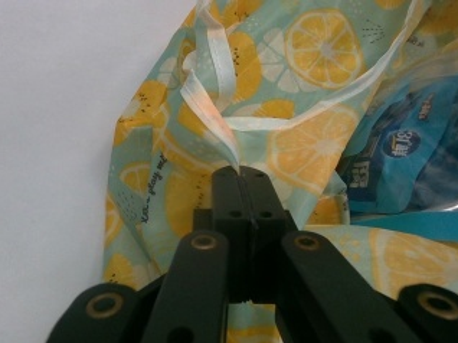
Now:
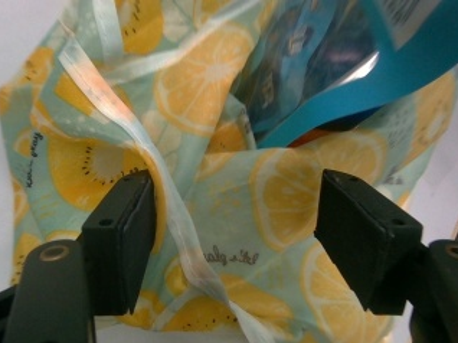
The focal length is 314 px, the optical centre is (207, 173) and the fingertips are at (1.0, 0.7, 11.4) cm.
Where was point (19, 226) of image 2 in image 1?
[110, 246]
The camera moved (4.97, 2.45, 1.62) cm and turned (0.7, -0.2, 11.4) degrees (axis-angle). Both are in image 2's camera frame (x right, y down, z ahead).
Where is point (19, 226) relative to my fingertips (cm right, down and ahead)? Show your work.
Match in image 1: (110, 246)
Lens distortion: small
Without the rotation = (110, 246) rotated by (-0.7, 0.2, -11.4) degrees = (128, 268)
Parallax in x = 128 - 19 = 109 px
Pixels from centre = 128 - 207 = -79 px
Depth = (focal length · move right - pixels from centre · move ahead) / parallax = (314 · 4.97 - (-79) · 1.62) / 109 = (1560.58 - (-127.98)) / 109 = 1688.56 / 109 = 15.5 cm
Right of the camera = (x - centre x) · depth / focal length = (19 - 207) · 15.5 / 314 = -9.3 cm
Down from the camera = (y - centre y) · depth / focal length = (226 - 173) · 15.5 / 314 = 2.6 cm
Offset = (right, down, depth) - fingertips = (-9.3, 2.6, 15.5) - (1.0, 0.7, 11.4) = (-10.3, 1.9, 4.1) cm
Between the fingers? no
